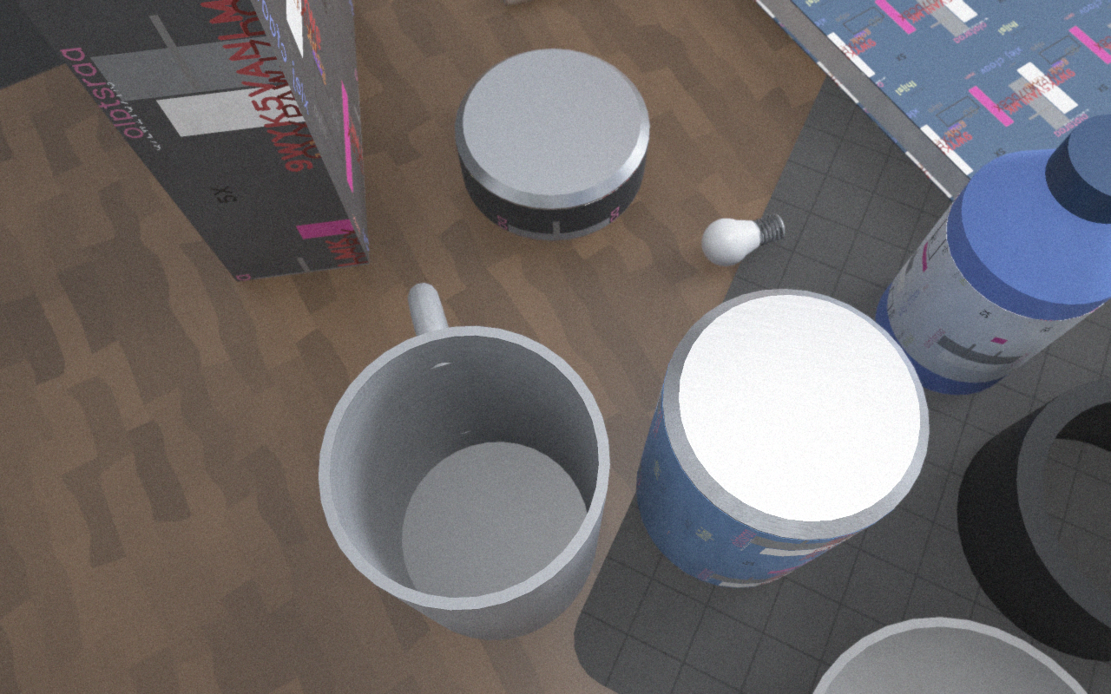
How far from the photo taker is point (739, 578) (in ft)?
0.966

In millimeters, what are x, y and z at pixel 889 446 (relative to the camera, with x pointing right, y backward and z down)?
(90, -229, 27)

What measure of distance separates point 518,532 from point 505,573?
1.6 cm

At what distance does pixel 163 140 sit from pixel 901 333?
0.283 meters

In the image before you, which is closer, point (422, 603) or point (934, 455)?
point (422, 603)

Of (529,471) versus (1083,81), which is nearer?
(529,471)

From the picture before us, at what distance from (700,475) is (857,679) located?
12.2 cm

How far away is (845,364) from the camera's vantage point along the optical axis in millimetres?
238

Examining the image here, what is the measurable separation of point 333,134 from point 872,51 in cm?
25.0

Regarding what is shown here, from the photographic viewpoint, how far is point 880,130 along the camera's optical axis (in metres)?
0.402

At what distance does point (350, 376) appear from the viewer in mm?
358

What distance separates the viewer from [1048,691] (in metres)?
0.281

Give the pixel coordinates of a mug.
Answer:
(468, 475)

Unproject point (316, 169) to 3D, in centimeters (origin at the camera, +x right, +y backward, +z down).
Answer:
(-8.8, -31.0, -6.5)

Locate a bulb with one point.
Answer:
(739, 238)

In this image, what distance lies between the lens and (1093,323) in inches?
14.24

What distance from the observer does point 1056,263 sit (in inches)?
10.39

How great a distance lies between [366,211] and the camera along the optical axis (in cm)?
38.9

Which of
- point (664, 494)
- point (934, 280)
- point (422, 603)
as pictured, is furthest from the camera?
point (934, 280)
